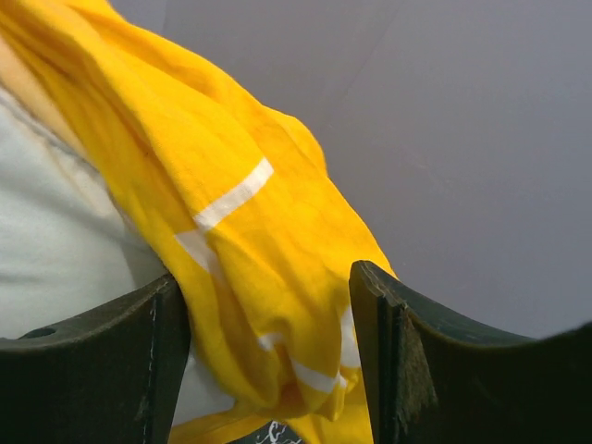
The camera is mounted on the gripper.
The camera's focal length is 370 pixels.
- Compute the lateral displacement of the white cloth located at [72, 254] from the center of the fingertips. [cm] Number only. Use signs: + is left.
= 7
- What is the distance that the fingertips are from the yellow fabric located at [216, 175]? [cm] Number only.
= 5
